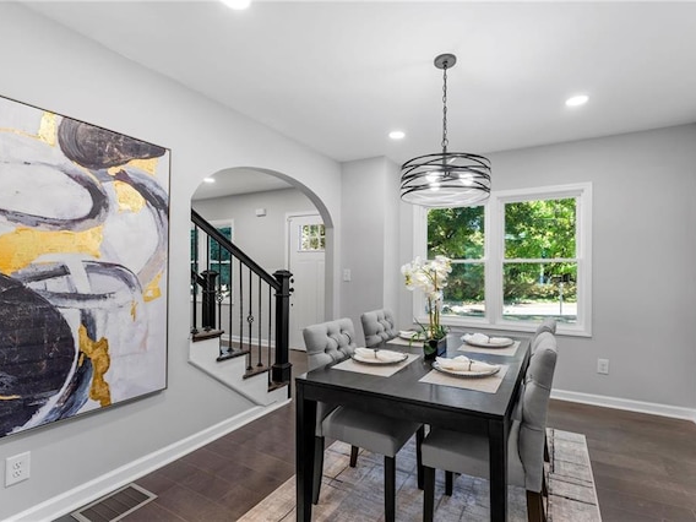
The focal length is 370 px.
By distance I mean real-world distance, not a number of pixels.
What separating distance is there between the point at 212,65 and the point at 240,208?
4283 millimetres

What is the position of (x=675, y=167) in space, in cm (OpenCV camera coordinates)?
(296, -85, 326)

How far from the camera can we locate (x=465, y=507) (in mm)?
2021

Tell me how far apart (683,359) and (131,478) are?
175 inches

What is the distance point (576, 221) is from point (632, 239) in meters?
0.52

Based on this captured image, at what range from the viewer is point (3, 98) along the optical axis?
73.8 inches

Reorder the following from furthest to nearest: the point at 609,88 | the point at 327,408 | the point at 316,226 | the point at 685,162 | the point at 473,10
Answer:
the point at 316,226, the point at 685,162, the point at 609,88, the point at 327,408, the point at 473,10

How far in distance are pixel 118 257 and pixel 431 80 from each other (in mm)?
2316

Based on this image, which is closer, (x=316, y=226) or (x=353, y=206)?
(x=353, y=206)

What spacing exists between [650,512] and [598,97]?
8.98 ft

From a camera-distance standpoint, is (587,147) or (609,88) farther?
(587,147)

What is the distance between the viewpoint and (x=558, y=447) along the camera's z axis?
2.68 meters

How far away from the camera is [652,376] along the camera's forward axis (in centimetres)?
334

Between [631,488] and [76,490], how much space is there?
3220 millimetres

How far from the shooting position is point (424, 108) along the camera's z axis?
3.03m

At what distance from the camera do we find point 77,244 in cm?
212

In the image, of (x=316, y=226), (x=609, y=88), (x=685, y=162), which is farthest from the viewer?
(x=316, y=226)

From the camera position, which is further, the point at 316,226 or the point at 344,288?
the point at 316,226

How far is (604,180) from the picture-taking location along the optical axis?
11.6 feet

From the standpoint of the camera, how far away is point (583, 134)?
3.50 metres

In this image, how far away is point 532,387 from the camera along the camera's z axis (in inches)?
63.3

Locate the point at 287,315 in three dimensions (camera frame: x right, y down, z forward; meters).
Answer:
(-0.59, 0.54, 3.72)

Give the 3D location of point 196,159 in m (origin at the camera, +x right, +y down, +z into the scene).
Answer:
(-1.11, -0.74, 2.82)
